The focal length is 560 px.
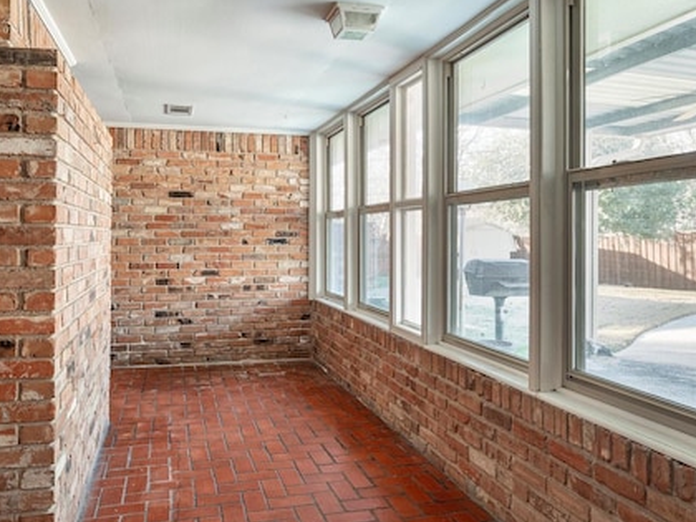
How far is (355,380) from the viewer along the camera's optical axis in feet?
15.1

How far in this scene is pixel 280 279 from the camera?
5.87m

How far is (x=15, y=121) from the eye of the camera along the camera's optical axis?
1.93m

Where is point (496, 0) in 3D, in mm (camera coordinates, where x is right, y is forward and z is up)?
(690, 2706, 1225)

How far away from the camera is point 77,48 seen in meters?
3.17

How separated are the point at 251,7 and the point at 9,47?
1169 millimetres

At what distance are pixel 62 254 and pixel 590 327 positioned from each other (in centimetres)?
216

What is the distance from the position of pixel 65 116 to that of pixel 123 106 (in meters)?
2.79

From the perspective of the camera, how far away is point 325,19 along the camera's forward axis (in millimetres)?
2865

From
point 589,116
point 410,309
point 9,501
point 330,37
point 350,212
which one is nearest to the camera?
point 9,501

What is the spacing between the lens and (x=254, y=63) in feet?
11.7

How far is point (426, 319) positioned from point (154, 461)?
184cm

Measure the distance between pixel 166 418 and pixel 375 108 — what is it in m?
2.94

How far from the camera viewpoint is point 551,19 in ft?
8.04

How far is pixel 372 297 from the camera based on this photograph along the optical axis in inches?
190

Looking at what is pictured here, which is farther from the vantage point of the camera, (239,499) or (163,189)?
(163,189)

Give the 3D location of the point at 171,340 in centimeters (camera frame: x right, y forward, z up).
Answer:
(-180, 552, -81)

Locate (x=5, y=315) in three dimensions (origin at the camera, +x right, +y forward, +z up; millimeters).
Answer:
(-1248, 1922, -199)

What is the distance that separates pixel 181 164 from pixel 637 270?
4.49 m

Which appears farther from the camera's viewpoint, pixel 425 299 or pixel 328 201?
pixel 328 201

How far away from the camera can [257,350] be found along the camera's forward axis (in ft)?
18.9

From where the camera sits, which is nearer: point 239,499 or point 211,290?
point 239,499

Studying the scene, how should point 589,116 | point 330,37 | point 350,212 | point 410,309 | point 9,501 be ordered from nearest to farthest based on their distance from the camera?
point 9,501
point 589,116
point 330,37
point 410,309
point 350,212
